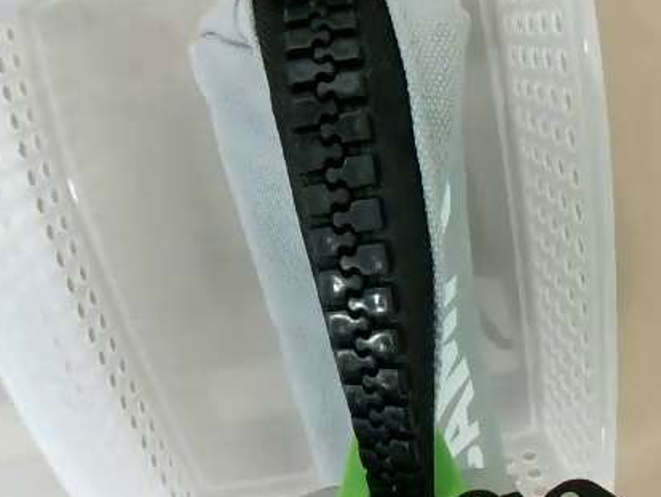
Q1. Looking at this photo, what's the depth of point (529, 457)?
[A] 25.8 inches [B] 40.7 inches [C] 10.4 inches [D] 16.4 inches
A1. C

Q2. Guess how far the basket located at (554, 133) is from the lens.
[A] 7.1 inches [B] 11.8 inches
A2. A

Q3. What distance separates point (347, 122) from the camera?
[A] 3.7 inches [B] 2.6 inches [C] 5.2 inches [D] 7.3 inches
A3. A

Q4. Is the camera closer to point (553, 465) than to point (366, 425)?
[A] Yes [B] No
A4. B

Q5. Are the camera and point (532, 282) separated by more than 5.1 inches?
[A] No [B] Yes
A5. B

Q6. In this picture, how far from the camera is point (59, 106)?
[A] 18.5 inches [B] 4.3 inches [C] 8.9 inches
A6. C

Q7. Can you tell how far point (514, 293) is from the camera?
[A] 14.8 inches [B] 9.8 inches
A7. B

